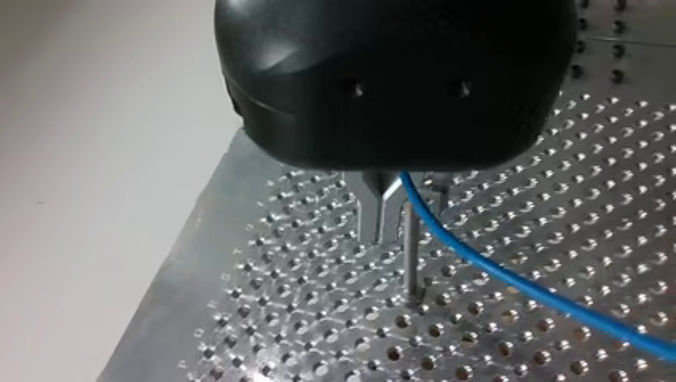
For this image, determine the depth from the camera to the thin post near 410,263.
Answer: Maybe 0.267 metres.
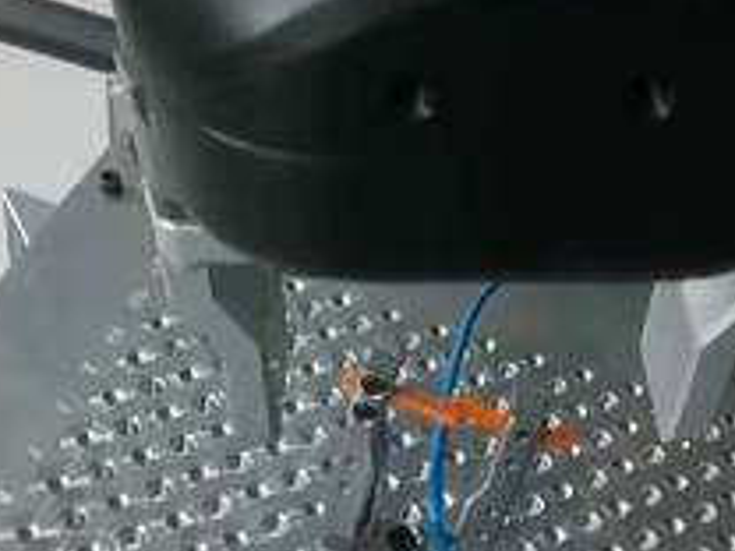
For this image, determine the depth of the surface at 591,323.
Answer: Maybe 0.439 metres.
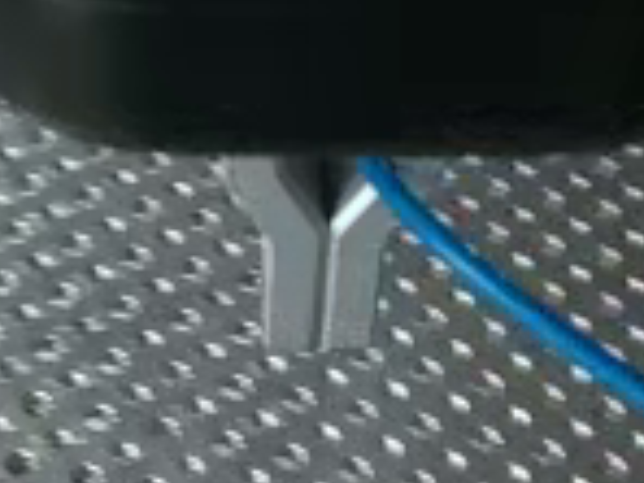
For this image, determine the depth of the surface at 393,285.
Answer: Maybe 0.448 metres.
